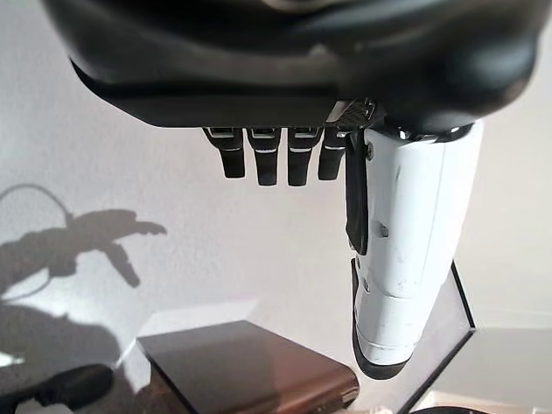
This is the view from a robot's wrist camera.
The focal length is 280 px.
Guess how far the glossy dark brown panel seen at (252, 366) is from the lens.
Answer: 47.9 centimetres
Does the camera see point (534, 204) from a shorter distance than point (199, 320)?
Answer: Nope
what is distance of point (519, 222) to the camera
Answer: 123.8 centimetres
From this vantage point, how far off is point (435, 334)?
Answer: 129.8 centimetres
